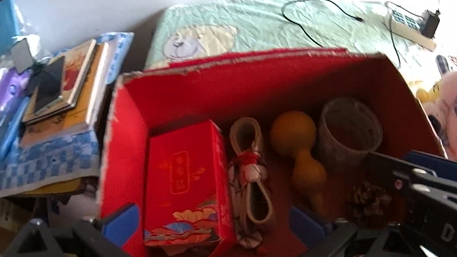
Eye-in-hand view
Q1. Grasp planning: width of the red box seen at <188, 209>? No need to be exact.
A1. About 8 cm

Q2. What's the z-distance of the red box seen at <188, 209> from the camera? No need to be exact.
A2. About 22 cm

